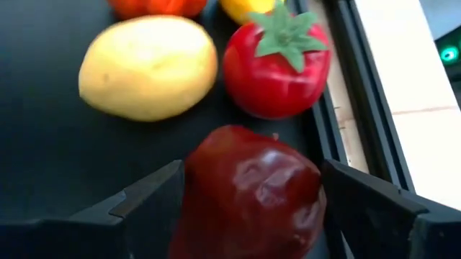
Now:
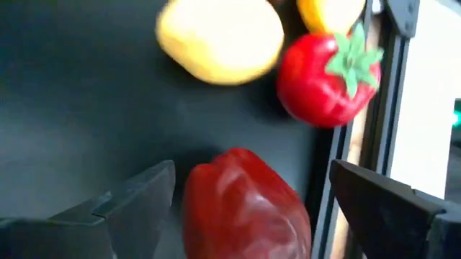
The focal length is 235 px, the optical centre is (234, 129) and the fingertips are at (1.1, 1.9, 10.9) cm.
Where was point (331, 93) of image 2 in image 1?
[280, 76]
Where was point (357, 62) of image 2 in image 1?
[292, 33]
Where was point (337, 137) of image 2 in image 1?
[320, 119]
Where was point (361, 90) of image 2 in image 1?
[312, 60]
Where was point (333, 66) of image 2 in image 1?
[266, 48]
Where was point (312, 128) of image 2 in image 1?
[291, 121]
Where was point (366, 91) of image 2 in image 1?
[320, 58]
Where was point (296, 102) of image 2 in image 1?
[252, 102]
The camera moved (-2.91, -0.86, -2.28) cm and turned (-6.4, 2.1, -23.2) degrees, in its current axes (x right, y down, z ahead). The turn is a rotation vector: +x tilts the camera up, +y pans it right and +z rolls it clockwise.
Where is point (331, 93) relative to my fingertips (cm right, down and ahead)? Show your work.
Same point in image 1: (280, 76)
Lens distortion: small
Corrected for the turn = (280, 76) rotated by (6.4, -2.1, 23.2) degrees = (295, 70)
Parallax in x = 295 − 331 = -36 px
Pixels from centre = 295 − 234 = 61 px
Depth = (focal length × move right − pixels from centre × move ahead) ÷ parallax = (235 × (-2.91) − 61 × (-2.28)) ÷ (-36) = (-683.85 − (-139.08)) ÷ (-36) = -544.77 ÷ (-36) = 15.1 cm
Right of the camera = (x − centre x) × depth ÷ focal length = (331 − 234) × 15.1 ÷ 235 = 6.2 cm
Down from the camera = (y − centre y) × depth ÷ focal length = (93 − 129) × 15.1 ÷ 235 = -2.3 cm
Offset = (right, down, depth) − fingertips = (6.2, -2.3, 15.1) − (1.1, 1.9, 10.9) = (5.1, -4.2, 4.2) cm
Would closing now pinch that exact spot? no
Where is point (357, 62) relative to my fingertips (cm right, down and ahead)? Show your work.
Same point in image 1: (292, 33)
Lens distortion: small
Corrected for the turn = (292, 33) rotated by (6.4, -2.1, 23.2) degrees = (325, 34)
Parallax in x = 325 − 357 = -32 px
Pixels from centre = 325 − 234 = 91 px
Depth = (focal length × move right − pixels from centre × move ahead) ÷ parallax = (235 × (-2.91) − 91 × (-2.28)) ÷ (-32) = (-683.85 − (-207.48)) ÷ (-32) = -476.37 ÷ (-32) = 14.9 cm
Right of the camera ≈ 7.9 cm
Down from the camera ≈ -4.4 cm
Offset = (right, down, depth) − fingertips = (7.9, -4.4, 14.9) − (1.1, 1.9, 10.9) = (6.8, -6.3, 4.0) cm
Would closing now pinch that exact spot? no
